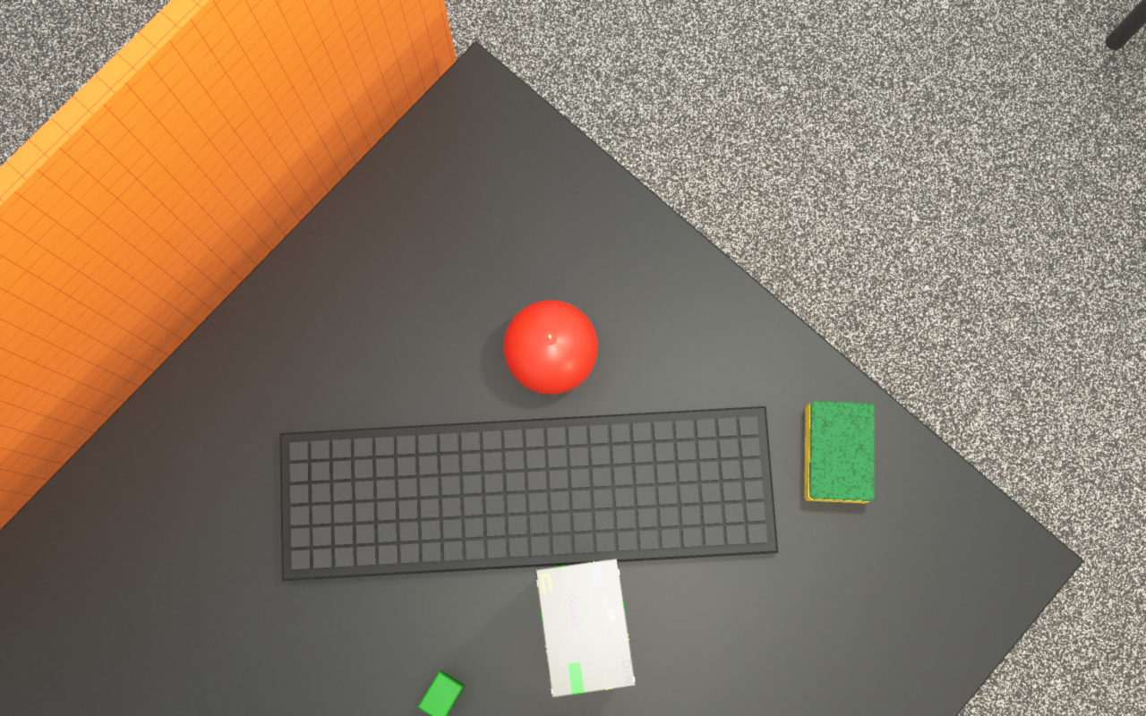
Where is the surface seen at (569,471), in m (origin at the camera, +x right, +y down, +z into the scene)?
(-0.003, 0.100, 1.149)

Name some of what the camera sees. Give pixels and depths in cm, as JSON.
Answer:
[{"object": "block", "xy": [441, 694], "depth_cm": 110.4}, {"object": "sponge", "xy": [839, 452], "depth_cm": 113.5}]

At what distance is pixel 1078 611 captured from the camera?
72.41 inches

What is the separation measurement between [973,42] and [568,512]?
1.22 metres

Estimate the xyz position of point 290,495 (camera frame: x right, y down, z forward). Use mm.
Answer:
(-248, 121, 1142)

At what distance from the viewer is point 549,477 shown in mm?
1148

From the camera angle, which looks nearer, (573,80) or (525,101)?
(525,101)

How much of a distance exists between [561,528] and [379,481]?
0.544 feet

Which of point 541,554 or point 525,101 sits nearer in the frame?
point 541,554

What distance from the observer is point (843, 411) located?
1.14 meters

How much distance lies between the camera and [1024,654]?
5.999 feet

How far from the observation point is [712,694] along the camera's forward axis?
112.8 cm

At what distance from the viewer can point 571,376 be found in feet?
3.67

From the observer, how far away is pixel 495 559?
1135 millimetres

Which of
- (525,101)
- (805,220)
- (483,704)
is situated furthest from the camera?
(805,220)

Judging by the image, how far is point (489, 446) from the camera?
3.773ft

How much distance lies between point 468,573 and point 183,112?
1.497 feet

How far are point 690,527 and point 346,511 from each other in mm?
302
